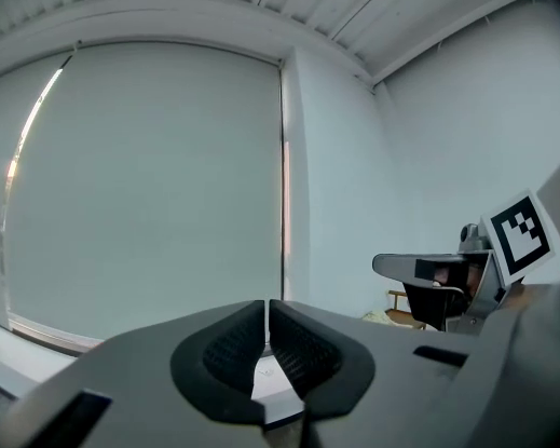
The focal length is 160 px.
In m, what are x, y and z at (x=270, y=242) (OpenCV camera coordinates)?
(-0.063, 0.122, 1.067)

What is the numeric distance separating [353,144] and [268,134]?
0.71 m

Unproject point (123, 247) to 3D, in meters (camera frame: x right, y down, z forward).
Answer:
(-0.847, 0.133, 0.665)

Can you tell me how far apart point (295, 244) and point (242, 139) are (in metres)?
0.79

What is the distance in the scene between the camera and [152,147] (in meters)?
0.76

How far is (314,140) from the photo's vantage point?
3.367ft

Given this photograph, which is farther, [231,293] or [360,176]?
[360,176]

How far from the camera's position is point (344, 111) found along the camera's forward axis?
1.25 m

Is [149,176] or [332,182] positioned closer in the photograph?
[149,176]

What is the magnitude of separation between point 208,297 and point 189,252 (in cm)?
29.2

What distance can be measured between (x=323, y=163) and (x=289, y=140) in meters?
0.30

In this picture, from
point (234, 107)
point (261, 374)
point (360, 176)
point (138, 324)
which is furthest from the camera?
point (360, 176)

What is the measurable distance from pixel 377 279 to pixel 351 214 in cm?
60.5

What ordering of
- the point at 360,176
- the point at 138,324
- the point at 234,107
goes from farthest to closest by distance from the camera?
1. the point at 360,176
2. the point at 234,107
3. the point at 138,324

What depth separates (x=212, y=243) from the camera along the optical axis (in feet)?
2.95

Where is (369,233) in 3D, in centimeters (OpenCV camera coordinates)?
(71.0, 7.8, 121.4)

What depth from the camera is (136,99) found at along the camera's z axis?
2.276 feet

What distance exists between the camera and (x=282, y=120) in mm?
1185

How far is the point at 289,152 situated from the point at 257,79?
30.71 inches

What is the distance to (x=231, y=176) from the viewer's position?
97.9cm

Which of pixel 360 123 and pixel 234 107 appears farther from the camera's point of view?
pixel 360 123

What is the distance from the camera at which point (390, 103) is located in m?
1.52

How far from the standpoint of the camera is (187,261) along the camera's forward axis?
32.48 inches
